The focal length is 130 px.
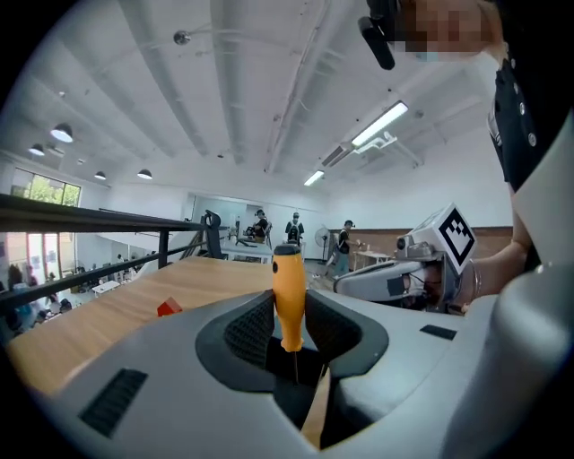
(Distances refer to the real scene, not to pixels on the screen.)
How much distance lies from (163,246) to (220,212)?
4.879 metres

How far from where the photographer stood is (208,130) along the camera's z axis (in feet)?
10.641

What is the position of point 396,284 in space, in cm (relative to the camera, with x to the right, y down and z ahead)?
(12.1, 6.4, 11.8)

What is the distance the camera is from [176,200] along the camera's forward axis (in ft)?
14.668

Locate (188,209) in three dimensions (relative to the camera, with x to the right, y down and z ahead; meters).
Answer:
(-3.894, -0.698, 4.659)

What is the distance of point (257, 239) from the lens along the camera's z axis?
405.1cm

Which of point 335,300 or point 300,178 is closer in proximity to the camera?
point 335,300

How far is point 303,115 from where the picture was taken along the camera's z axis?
251.4cm

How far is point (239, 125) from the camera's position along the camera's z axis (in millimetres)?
3125

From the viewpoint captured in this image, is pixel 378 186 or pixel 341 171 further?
pixel 341 171

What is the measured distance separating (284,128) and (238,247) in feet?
9.776

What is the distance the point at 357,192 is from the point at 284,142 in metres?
2.945

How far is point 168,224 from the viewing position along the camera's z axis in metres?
0.733

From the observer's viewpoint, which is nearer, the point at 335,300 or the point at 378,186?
the point at 335,300

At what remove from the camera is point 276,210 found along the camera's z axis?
5.666m

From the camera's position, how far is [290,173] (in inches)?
217.86

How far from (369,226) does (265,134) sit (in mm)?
4115

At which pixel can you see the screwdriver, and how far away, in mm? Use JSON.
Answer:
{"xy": [287, 300], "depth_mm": 93}
